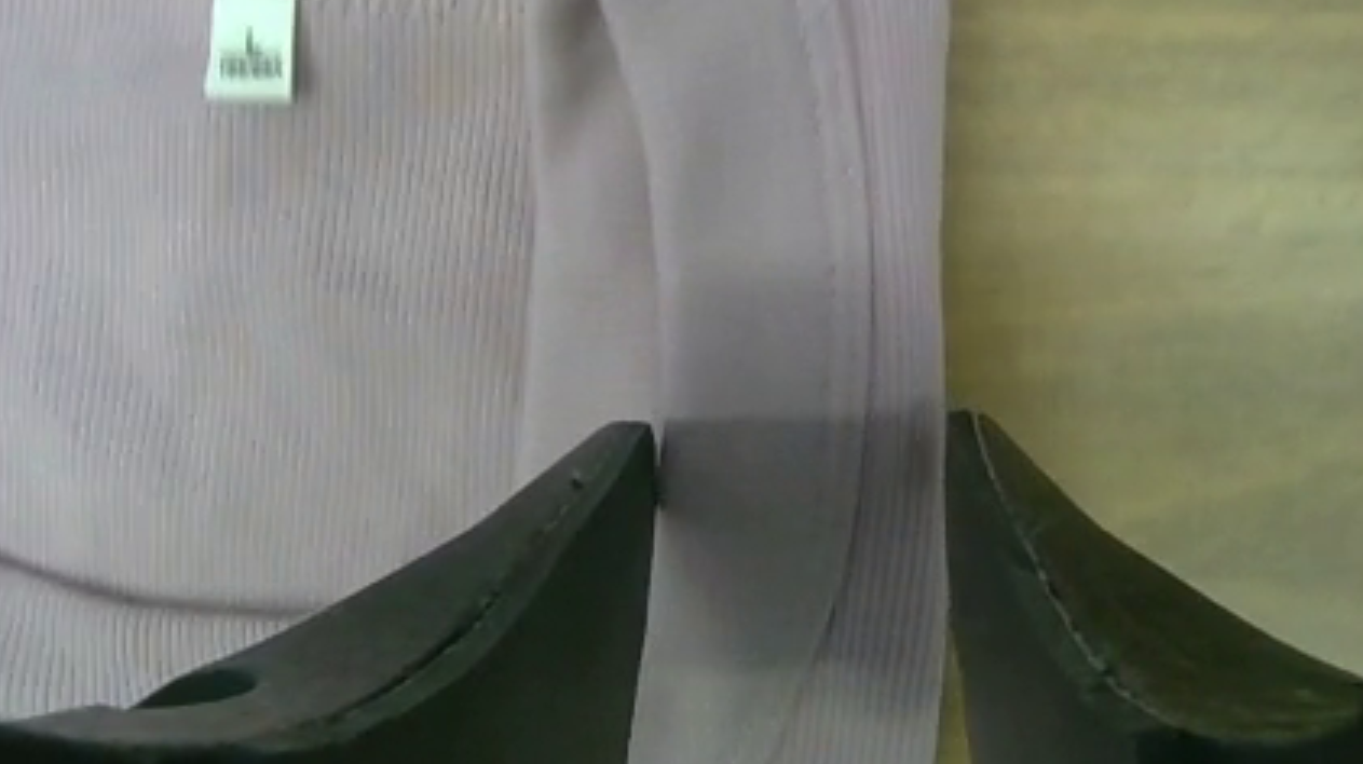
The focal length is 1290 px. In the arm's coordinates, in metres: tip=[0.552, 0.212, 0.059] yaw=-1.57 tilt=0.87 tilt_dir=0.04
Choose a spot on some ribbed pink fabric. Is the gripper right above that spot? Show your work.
Ribbed pink fabric: pixel (163, 367)
Spot straight below the gripper: (803, 437)
Offset right in the picture ≈ -0.090 m
Offset up in the picture ≈ 0.008 m
Picture right, in the arm's axes = (cos(yaw), sin(yaw)) = (cos(-1.57), sin(-1.57)) = (0.001, -1.000)
Picture up, in the arm's axes = (-sin(yaw), cos(yaw)) = (1.000, 0.001)
Move = offset right × picture right + offset up × picture up = -0.090 × (0.001, -1.000) + 0.008 × (1.000, 0.001) = (0.008, 0.090) m
New position = tip + move = (0.552, 0.212) + (0.008, 0.090) = (0.560, 0.302) m
Distance to move = √(0.008² + 0.090²) = 0.090 m
Lined up (within 0.02 m)? 0.090 ≥ 0.02, so no
